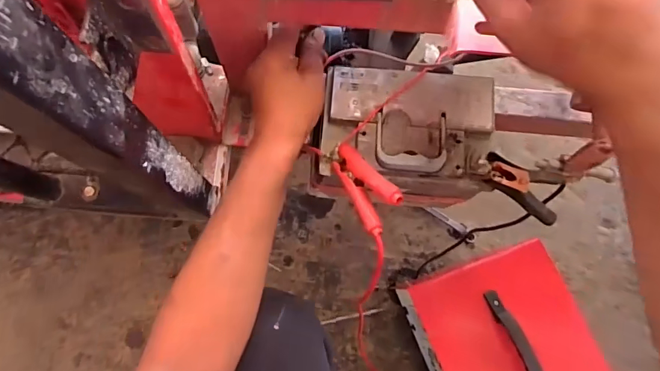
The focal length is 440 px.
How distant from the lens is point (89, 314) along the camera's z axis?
2.605 ft

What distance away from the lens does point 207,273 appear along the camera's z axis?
0.390m

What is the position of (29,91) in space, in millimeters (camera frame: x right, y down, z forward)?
(-120, -37, 162)

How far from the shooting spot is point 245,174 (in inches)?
16.40

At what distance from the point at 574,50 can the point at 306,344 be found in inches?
15.03

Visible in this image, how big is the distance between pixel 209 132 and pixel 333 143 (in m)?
0.155

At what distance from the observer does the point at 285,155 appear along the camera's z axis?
0.422 meters

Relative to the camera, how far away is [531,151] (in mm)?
903

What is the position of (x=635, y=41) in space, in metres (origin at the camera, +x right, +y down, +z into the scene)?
(0.156, -0.075, 0.244)

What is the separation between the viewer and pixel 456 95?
0.483 meters

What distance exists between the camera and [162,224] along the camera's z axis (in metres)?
0.850

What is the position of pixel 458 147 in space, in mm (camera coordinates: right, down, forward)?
(130, -39, 473)

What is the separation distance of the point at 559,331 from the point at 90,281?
0.804 m

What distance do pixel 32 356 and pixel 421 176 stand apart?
2.600 feet

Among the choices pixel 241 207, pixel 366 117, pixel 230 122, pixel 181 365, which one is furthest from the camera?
pixel 230 122

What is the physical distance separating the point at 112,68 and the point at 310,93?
193 millimetres

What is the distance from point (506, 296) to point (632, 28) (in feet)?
1.775

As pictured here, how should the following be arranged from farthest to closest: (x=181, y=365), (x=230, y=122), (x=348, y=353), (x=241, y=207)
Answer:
(x=348, y=353), (x=230, y=122), (x=241, y=207), (x=181, y=365)

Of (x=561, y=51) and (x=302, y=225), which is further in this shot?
(x=302, y=225)

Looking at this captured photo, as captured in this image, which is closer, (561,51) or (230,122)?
(561,51)

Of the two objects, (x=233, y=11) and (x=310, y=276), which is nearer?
(x=233, y=11)

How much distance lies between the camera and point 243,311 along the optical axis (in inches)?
16.34

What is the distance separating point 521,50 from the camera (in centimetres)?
26.8
